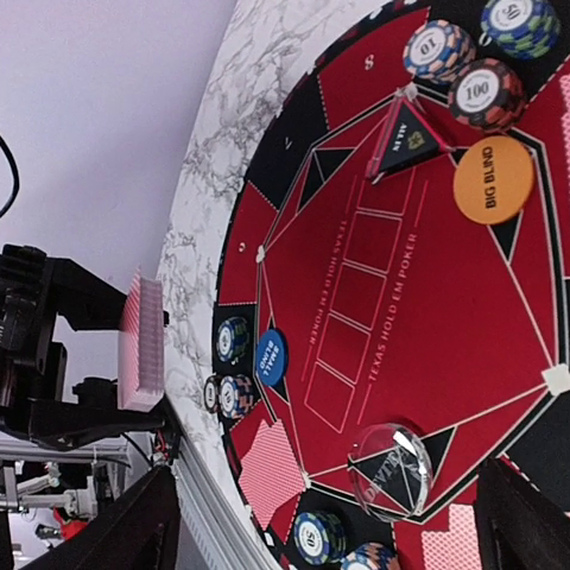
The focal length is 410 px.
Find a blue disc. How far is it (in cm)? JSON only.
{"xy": [271, 356], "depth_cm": 33.9}
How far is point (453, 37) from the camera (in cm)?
20.0
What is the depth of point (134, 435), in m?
0.668
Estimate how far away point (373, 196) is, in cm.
27.4
